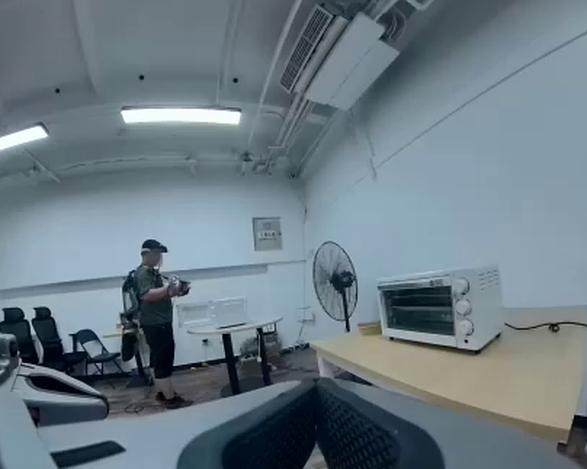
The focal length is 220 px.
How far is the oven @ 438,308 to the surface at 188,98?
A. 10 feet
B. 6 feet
A.

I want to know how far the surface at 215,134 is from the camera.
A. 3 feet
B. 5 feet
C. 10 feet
C.

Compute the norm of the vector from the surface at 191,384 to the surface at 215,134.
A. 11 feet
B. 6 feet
A.

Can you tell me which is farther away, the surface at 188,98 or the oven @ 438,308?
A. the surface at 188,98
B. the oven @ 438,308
A.

